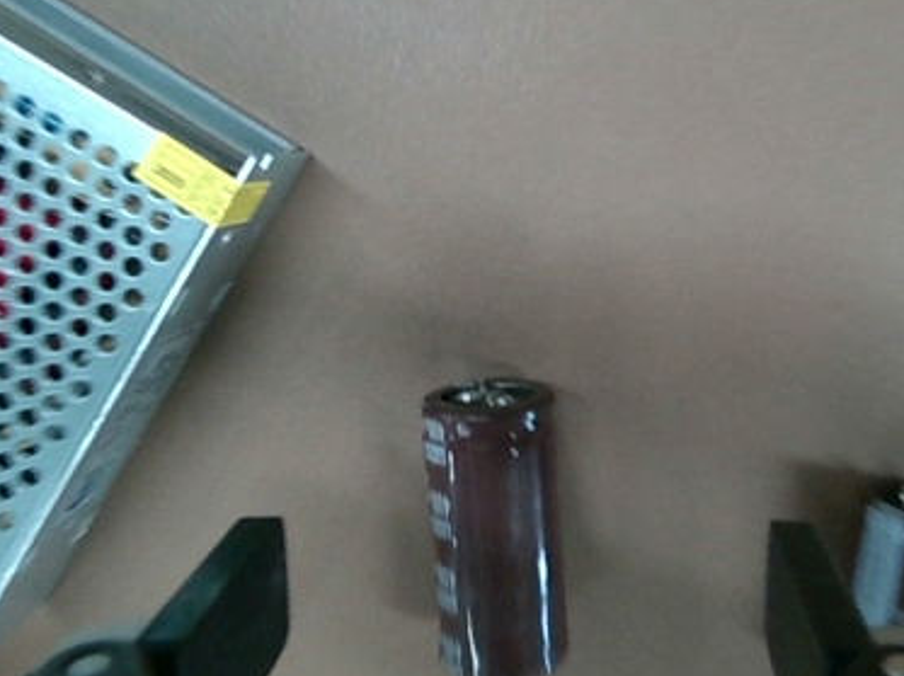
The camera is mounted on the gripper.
- Which way is the dark brown capacitor @ (488, 434) from the fingertips, left or right, and how far?
- left: 1.0 cm
- Which way is the perforated metal box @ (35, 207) from the fingertips, left or right, and how far?
- left: 9.7 cm
- What's the approach distance from the fingertips to the dark brown capacitor @ (488, 434)?
- approx. 3.3 cm
- How far forward, along the gripper's axis, is the perforated metal box from the tips of the jaws?
- approx. 2.4 cm
- vertical offset, wrist-cam image, gripper line to the dark brown capacitor @ (488, 434)
- up: 1.7 cm
